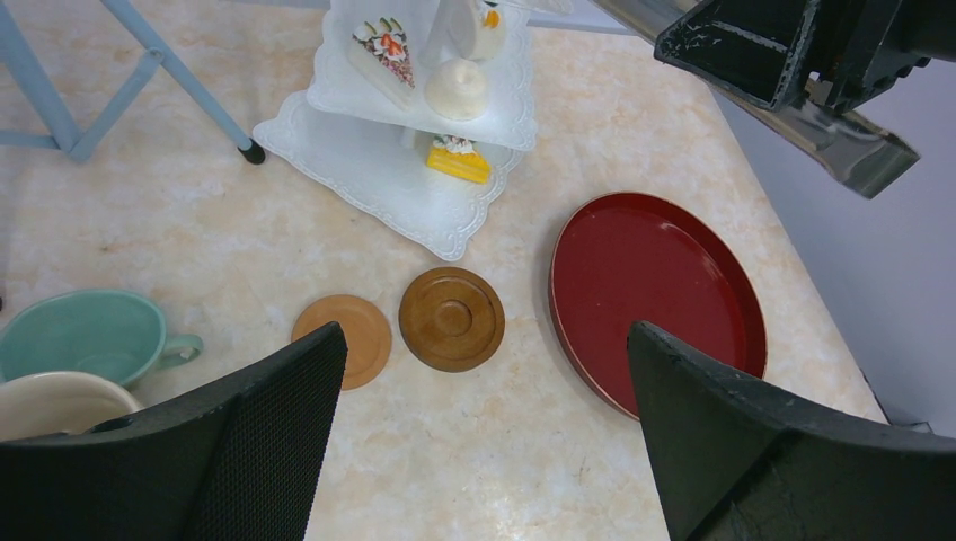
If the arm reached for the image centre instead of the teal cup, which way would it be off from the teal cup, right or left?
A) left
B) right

B)

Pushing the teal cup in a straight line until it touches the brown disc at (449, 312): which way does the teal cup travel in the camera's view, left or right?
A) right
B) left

A)

